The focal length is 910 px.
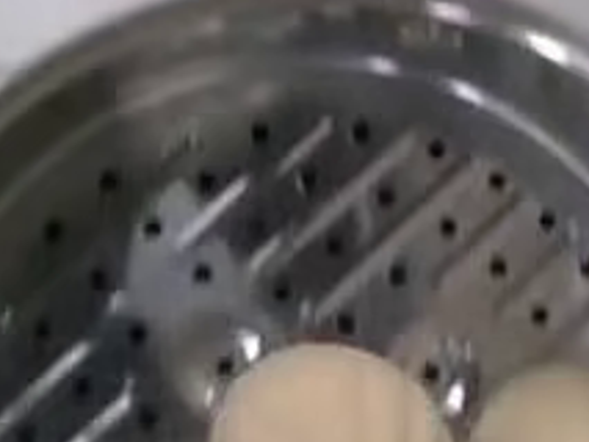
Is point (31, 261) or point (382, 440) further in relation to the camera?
point (31, 261)

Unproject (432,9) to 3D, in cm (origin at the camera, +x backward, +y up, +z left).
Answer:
(-25.7, 5.8, -3.8)

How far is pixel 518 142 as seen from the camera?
0.319 meters

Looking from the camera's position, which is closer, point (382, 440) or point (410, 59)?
point (382, 440)

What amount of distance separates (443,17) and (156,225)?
119mm

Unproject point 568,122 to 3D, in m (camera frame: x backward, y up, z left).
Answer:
(-0.291, 0.031, -0.087)

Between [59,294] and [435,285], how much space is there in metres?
0.128

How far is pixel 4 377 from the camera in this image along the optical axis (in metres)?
0.298

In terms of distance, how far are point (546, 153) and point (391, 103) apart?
5.6 centimetres

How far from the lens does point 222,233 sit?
314 millimetres

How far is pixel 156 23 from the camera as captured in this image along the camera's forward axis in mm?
245

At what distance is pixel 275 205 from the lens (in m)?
0.317

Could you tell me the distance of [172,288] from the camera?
1.015 ft

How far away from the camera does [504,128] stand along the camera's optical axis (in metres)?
0.318

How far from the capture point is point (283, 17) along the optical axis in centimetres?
25.7

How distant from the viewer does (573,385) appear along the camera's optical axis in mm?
288

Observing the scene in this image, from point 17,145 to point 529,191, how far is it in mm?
173

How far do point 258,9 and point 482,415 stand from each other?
152 mm

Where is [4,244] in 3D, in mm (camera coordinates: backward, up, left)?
(-292, -8, 93)
